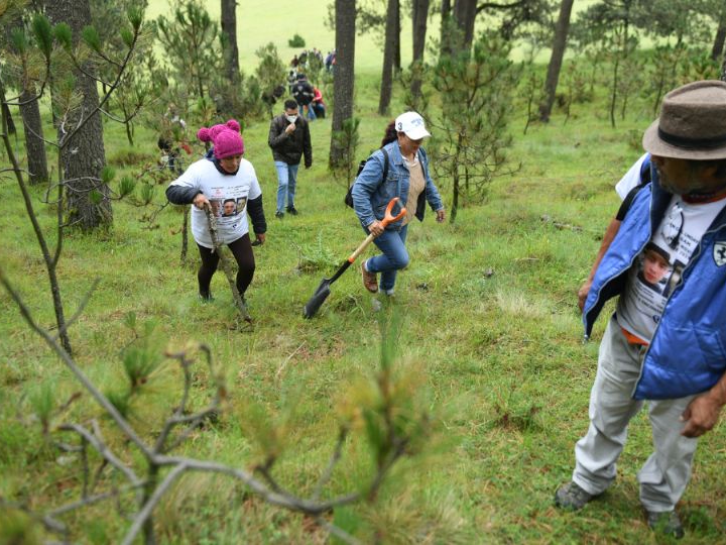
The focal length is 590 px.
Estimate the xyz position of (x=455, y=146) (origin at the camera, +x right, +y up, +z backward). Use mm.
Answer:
(1369, 1857, -8757)

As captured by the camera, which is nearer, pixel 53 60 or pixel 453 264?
pixel 53 60

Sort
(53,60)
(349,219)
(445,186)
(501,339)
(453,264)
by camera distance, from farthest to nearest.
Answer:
(445,186) > (349,219) > (453,264) > (501,339) > (53,60)

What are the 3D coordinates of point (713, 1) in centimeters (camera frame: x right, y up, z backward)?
(1229, 949, -2052)

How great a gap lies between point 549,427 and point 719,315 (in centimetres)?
170

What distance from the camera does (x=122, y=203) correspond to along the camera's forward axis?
1047 cm

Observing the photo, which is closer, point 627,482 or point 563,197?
point 627,482

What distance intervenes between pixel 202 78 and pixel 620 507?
11.6 metres

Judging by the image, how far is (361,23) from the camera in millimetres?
24994

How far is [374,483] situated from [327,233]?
7.11 metres

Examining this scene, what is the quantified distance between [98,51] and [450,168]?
224 inches

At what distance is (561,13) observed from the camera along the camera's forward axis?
1740cm

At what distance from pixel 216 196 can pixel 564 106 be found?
64.7 ft

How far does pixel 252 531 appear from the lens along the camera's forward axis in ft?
7.97

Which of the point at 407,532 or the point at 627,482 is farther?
the point at 627,482

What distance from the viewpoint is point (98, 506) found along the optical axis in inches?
96.4

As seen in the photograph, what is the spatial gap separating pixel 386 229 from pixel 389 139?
849mm

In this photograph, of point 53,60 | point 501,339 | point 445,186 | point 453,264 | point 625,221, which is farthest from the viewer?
point 445,186

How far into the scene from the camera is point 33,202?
32.8 feet

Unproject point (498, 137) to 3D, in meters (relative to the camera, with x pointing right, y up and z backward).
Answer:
(1.93, 1.92, -8.41)

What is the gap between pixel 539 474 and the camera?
10.8 ft

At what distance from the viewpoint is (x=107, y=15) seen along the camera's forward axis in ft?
50.5

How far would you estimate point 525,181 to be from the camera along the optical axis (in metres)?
11.5
